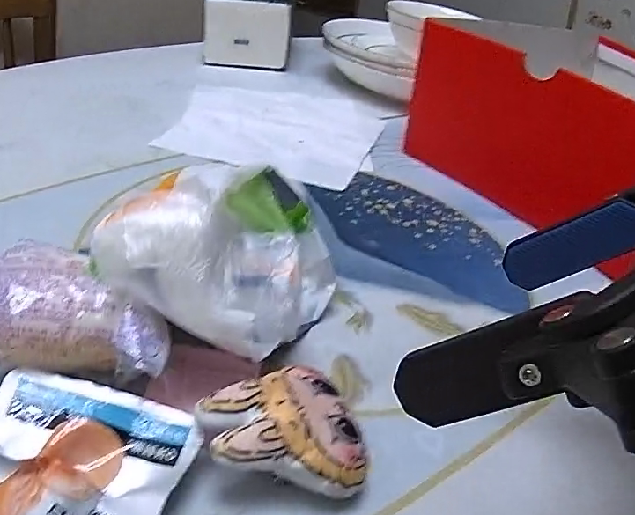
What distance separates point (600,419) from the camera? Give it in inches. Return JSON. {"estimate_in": 10.9}
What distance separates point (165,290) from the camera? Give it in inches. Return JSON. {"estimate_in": 8.4}
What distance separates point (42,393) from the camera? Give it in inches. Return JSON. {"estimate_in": 8.2}
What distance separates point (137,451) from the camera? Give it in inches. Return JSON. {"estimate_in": 8.1}
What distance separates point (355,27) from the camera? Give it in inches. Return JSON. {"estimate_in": 26.8}
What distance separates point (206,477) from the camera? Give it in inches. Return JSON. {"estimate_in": 8.5}
